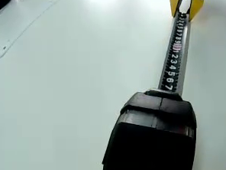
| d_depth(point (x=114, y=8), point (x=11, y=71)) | 4.9 cm |
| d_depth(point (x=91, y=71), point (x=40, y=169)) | 7.1 cm |
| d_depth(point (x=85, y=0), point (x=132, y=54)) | 19.0 cm |
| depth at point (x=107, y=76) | 21.8 cm |
